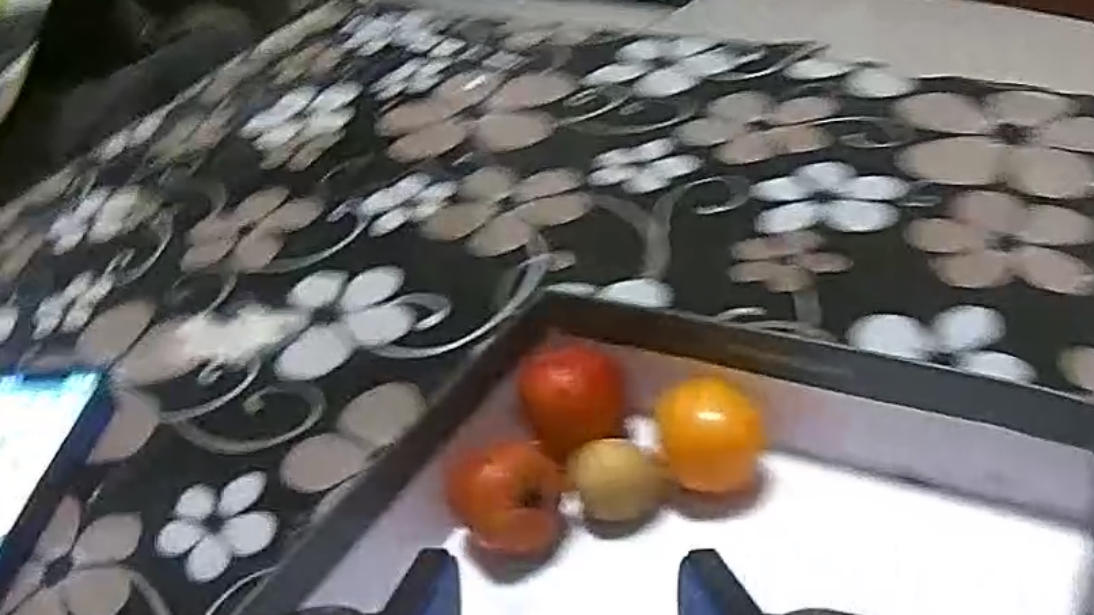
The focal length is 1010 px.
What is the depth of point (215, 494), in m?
0.324
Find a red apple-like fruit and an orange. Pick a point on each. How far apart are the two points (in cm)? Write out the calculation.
Red apple-like fruit: at (576, 383), depth ≈ 28.4 cm
Orange: at (711, 432), depth ≈ 26.5 cm
Gap across the image ≈ 3.8 cm
Depth gap = 28.4 - 26.5 = 1.9 cm
Straight-line distance = sqrt(gap across the image^2 + depth gap^2) = sqrt(3.8^2 + 1.9^2) = 4.2 cm
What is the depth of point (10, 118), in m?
1.003
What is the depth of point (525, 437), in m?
0.298
